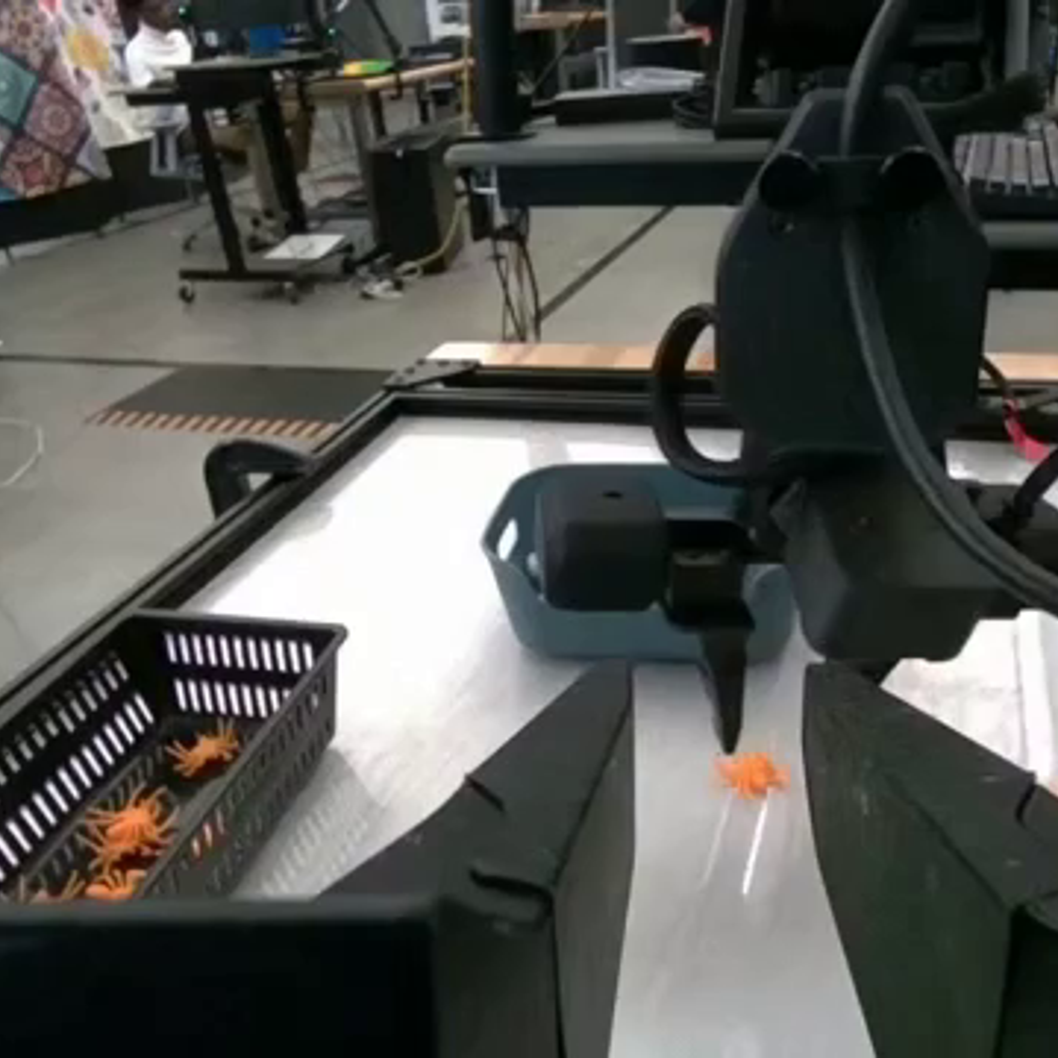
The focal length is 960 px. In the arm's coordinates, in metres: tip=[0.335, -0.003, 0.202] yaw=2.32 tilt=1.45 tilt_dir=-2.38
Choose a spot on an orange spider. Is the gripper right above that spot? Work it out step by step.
Orange spider: at (204, 747)
Where the gripper would land: below the picture
Offset right in the picture ≈ -0.207 m
Offset up in the picture ≈ 0.234 m
Picture right, in the arm's axes = (cos(yaw), sin(yaw)) = (cos(2.32), sin(2.32)) = (-0.681, 0.732)
Picture up, in the arm's axes = (-sin(yaw), cos(yaw)) = (-0.732, -0.681)
Move = offset right × picture right + offset up × picture up = -0.207 × (-0.681, 0.732) + 0.234 × (-0.732, -0.681) = (-0.030, -0.311) m
Target = tip + move = (0.335, -0.003) + (-0.030, -0.311) = (0.305, -0.314) m
Length of the move = √((-0.030)² + (-0.311)²) = 0.312 m
Lined up (within 0.02 m)? 0.312 ≥ 0.02, so no
